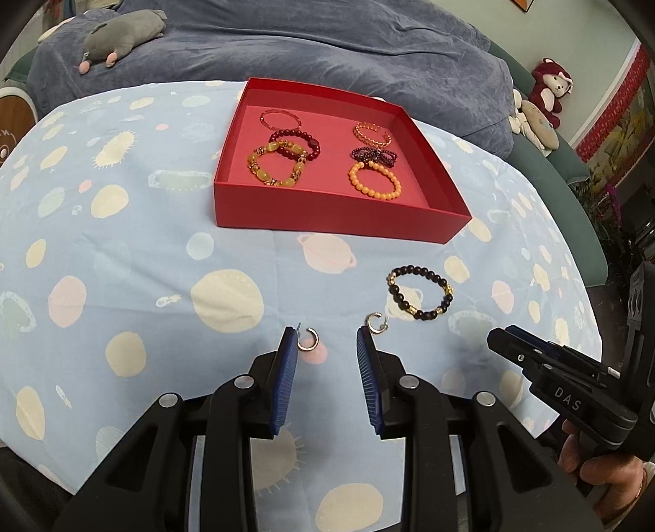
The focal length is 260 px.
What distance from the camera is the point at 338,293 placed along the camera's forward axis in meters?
0.205

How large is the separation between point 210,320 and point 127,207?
5.63 inches

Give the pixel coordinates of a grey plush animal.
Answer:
[120,36]

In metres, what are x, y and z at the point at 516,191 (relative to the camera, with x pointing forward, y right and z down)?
(0.464, 0.440, -0.173)

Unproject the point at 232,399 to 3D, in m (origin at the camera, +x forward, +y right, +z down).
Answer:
(0.068, -0.029, 0.041)

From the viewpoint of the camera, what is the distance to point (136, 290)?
15.6cm

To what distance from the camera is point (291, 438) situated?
0.457 ft

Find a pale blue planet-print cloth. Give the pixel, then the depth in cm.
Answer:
(129,262), 16.3 cm

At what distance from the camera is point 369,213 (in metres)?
0.212

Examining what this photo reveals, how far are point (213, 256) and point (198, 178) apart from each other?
9.6 cm

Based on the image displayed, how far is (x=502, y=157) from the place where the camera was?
988 millimetres

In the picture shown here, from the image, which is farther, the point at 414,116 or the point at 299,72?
the point at 414,116

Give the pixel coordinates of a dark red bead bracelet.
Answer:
[298,144]

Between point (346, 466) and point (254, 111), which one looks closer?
point (346, 466)

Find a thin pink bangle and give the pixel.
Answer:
(280, 119)

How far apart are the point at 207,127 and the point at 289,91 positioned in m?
0.131

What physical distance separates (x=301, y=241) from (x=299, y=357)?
98 mm

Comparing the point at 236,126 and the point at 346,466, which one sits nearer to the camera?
the point at 346,466

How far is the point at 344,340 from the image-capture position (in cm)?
18.6

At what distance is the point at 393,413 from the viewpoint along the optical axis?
0.068 meters

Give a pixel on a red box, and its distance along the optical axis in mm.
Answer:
(337, 215), 211 mm

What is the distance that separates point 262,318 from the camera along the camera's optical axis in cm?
17.7

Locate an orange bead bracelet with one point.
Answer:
[374, 180]
